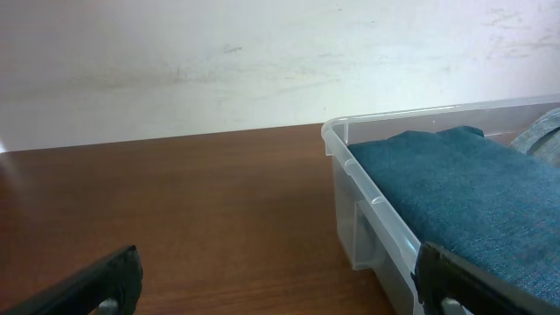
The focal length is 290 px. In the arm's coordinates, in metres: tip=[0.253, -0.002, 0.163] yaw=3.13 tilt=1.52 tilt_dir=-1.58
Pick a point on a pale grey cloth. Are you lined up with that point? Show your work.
Pale grey cloth: pixel (537, 143)
Spot straight below the gripper: below the image
Gap right in the image ≈ 0.261 m
Gap up in the image ≈ 0.192 m
Image right, in the arm's axes = (cos(yaw), sin(yaw)) = (cos(3.13), sin(3.13)) = (-1.000, 0.012)
Image up, in the arm's axes = (-sin(yaw), cos(yaw)) = (-0.012, -1.000)
Move = gap right × image right + gap up × image up = 0.261 × (-1.000, 0.012) + 0.192 × (-0.012, -1.000) = (-0.263, -0.189) m
Goal = tip + move = (0.253, -0.002) + (-0.263, -0.189) = (-0.010, -0.191) m
Length of the move = √((-0.263)² + (-0.189)²) = 0.324 m
Lined up (within 0.02 m)? 0.324 ≥ 0.02, so no
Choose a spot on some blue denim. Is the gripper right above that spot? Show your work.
Blue denim: pixel (471, 192)
Spot straight below the gripper: below the image
Gap right in the image ≈ 0.138 m
Gap up in the image ≈ 0.102 m
Image right, in the arm's axes = (cos(yaw), sin(yaw)) = (cos(3.13), sin(3.13)) = (-1.000, 0.012)
Image up, in the arm's axes = (-sin(yaw), cos(yaw)) = (-0.012, -1.000)
Move = gap right × image right + gap up × image up = 0.138 × (-1.000, 0.012) + 0.102 × (-0.012, -1.000) = (-0.139, -0.100) m
Goal = tip + move = (0.253, -0.002) + (-0.139, -0.100) = (0.114, -0.102) m
Length of the move = √((-0.139)² + (-0.100)²) = 0.171 m
Lined up (within 0.02 m)? 0.171 ≥ 0.02, so no
